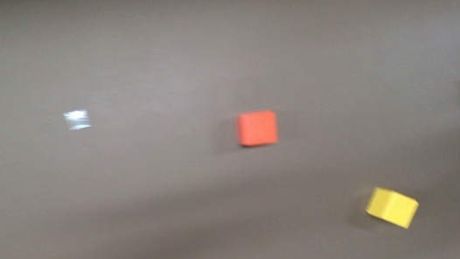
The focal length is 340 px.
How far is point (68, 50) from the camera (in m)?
0.55
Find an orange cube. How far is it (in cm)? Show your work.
Location: (256, 125)
Edge pixels: (255, 111), (259, 144)
Apparent span = √((259 − 255)² + (144 − 111)²) = 33 px
Actual span ≈ 5.3 cm
Depth = focal length × actual span ÷ apparent span = 340 × 5.3 ÷ 33 = 54.6 cm
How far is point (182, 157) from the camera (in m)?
0.58
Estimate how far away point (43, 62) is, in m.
0.55
